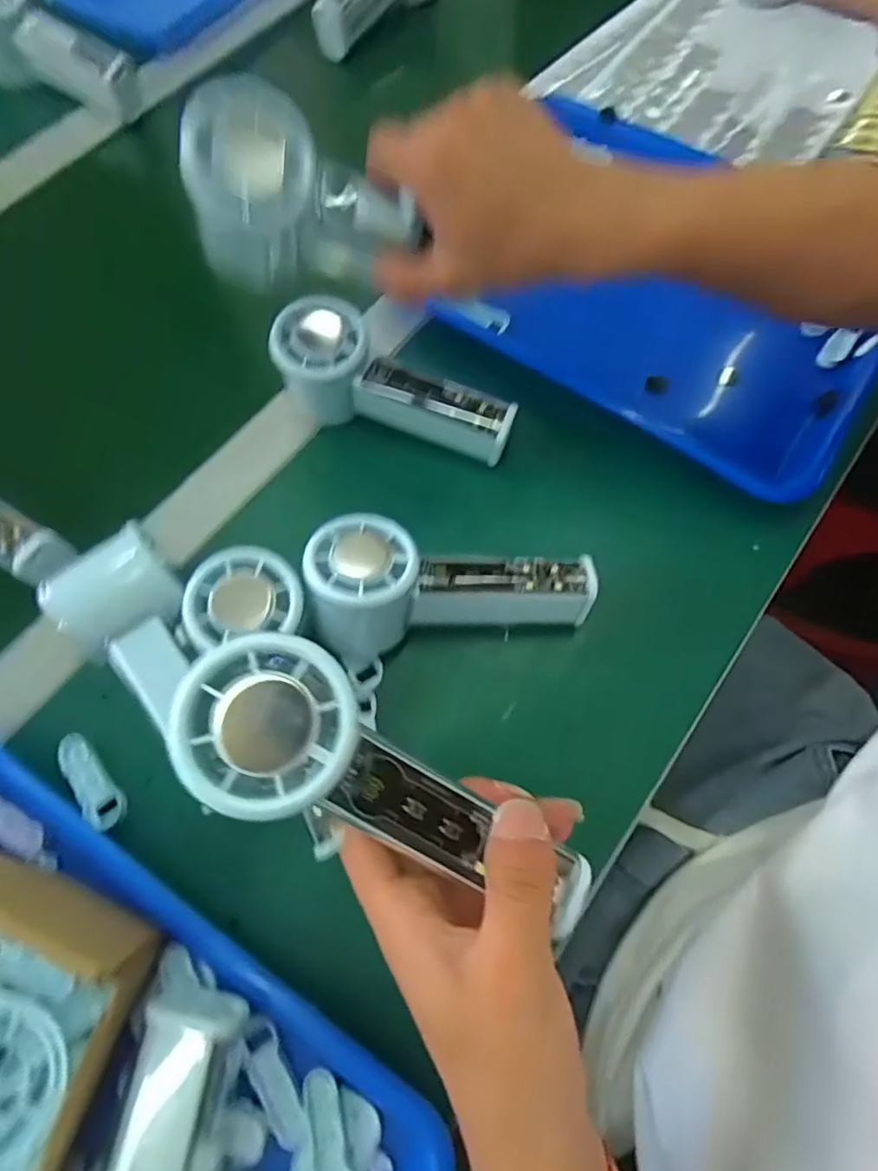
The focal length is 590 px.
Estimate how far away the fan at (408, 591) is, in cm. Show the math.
Endpoints: (310, 616), (592, 561)
Actual size ≈ 15.3 cm
Size in the image = √((592 - 310)² + (616 - 561)²) = 287 px
Depth = focal length × actual size / size in the image = 590 × 15.3 / 287 = 31.5 cm
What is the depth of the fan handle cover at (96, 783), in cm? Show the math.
Endpoints: (60, 740), (117, 825)
Actual size ≈ 5.4 cm
Size in the image = √((117 - 60)² + (825 - 740)²) = 102 px
Depth = focal length × actual size / size in the image = 590 × 5.4 / 102 = 31.2 cm
